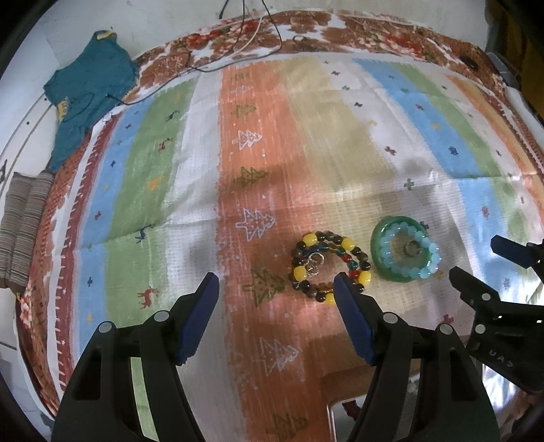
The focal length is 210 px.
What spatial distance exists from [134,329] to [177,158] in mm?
266

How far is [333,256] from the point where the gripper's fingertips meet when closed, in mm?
90

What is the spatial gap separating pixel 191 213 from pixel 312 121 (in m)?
0.21

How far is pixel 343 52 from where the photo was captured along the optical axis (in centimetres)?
38.6

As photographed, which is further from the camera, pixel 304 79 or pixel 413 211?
pixel 304 79

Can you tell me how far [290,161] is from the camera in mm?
250

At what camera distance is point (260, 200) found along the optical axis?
230 mm

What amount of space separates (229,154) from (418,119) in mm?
319

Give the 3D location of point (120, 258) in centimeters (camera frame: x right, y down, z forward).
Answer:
(-20.4, 4.5, 21.8)

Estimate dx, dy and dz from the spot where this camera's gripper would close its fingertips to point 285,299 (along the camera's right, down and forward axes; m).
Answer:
(0.009, 0.036, 0.056)

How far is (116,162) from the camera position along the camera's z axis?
299 millimetres

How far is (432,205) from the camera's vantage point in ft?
0.66

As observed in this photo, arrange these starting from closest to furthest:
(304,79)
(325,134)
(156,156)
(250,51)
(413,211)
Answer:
1. (413,211)
2. (325,134)
3. (156,156)
4. (304,79)
5. (250,51)

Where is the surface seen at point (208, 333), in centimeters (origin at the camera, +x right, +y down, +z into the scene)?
(-6.5, 10.5, 17.4)

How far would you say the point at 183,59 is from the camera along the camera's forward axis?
44.0 cm

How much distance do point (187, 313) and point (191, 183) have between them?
20.8 cm

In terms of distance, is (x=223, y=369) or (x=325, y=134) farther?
(x=325, y=134)

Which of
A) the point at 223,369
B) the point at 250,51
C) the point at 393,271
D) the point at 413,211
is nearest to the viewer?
the point at 223,369

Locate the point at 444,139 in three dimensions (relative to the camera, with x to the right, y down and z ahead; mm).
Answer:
(284, -143, 245)

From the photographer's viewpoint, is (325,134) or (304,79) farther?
(304,79)

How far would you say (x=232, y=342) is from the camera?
0.17m

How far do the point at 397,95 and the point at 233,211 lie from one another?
373 mm

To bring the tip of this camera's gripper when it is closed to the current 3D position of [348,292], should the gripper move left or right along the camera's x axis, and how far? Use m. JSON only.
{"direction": "right", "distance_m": 0.036}

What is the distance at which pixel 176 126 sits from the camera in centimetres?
30.7

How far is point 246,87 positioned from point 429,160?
1.099 feet

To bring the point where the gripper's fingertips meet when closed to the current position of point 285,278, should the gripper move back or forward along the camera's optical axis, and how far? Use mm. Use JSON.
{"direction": "forward", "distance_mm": 66}

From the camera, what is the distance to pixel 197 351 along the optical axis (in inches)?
6.50
